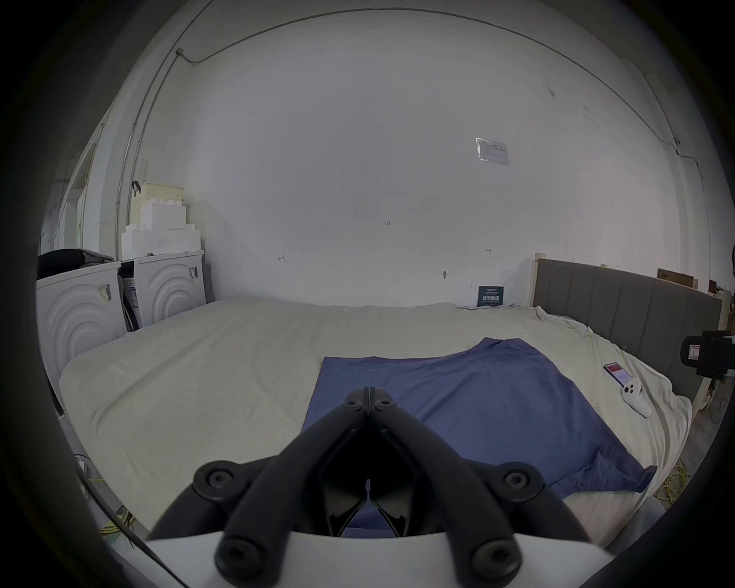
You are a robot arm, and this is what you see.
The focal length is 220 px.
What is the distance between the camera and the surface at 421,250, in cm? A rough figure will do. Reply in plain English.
The surface at 421,250 has a depth from the camera of 118 cm.
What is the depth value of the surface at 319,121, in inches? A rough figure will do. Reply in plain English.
Measured from the camera, the surface at 319,121 is 42 in away.
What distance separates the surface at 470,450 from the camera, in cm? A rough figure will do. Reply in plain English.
In this image, the depth of the surface at 470,450 is roughly 27 cm.
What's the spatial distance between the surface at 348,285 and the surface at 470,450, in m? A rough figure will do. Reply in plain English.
The distance from the surface at 348,285 to the surface at 470,450 is 1.07 m.
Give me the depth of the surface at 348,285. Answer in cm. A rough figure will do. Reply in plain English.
The surface at 348,285 is at a depth of 125 cm.
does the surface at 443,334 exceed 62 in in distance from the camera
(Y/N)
N
